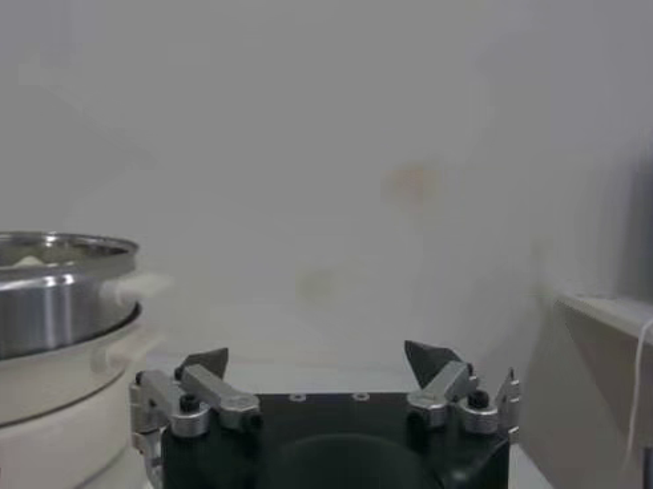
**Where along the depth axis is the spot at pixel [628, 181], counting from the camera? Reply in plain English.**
Looking through the camera, the spot at pixel [628, 181] is about 729 mm away.

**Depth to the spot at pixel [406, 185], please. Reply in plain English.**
The camera is separated from the spot at pixel [406, 185] by 718 mm.

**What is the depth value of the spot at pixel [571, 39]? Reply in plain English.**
The spot at pixel [571, 39] sits 705 mm from the camera.

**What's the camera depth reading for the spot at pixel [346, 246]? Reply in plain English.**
The camera sees the spot at pixel [346, 246] at a depth of 725 mm.

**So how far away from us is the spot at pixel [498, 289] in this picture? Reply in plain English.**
The z-distance from the camera to the spot at pixel [498, 289] is 738 mm.

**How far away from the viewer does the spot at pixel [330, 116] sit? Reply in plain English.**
The camera sees the spot at pixel [330, 116] at a depth of 705 mm.

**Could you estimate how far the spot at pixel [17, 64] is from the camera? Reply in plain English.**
From the viewpoint of this photo, the spot at pixel [17, 64] is 693 mm away.

